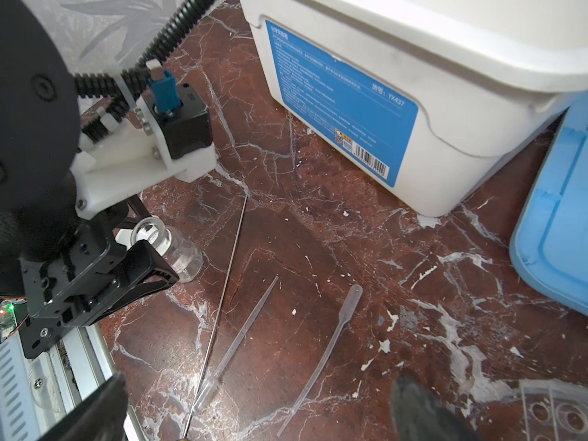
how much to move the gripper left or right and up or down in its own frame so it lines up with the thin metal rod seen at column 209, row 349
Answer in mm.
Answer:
Left 44 millimeters and down 128 millimeters
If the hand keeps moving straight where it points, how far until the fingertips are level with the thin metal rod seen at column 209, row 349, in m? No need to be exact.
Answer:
0.13 meters
